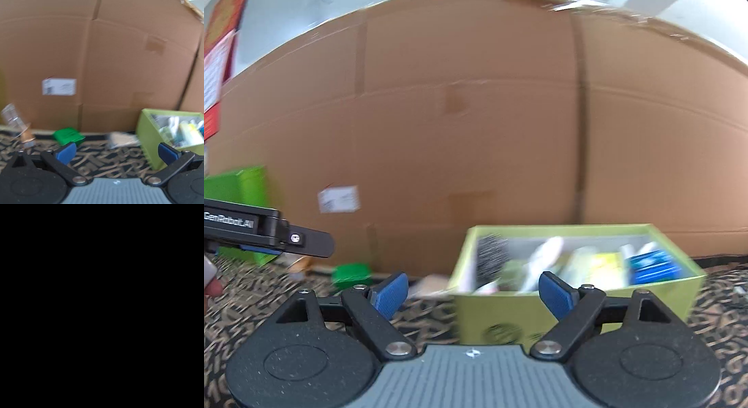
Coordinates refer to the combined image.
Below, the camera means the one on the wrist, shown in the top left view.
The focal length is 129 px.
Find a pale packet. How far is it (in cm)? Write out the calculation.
Pixel: (123, 139)
Endpoints: (107, 141), (137, 138)
Apparent size = sqrt((137 - 107)^2 + (141 - 138)^2) = 30 px
Real size ≈ 9.2 cm
Depth = focal length * real size / apparent size = 129 * 9.2 / 30 = 39.6 cm
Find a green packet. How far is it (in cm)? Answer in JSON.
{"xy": [69, 135], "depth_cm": 31.6}
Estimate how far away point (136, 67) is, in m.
0.32
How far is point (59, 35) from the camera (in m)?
0.23
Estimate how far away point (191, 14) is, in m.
0.26
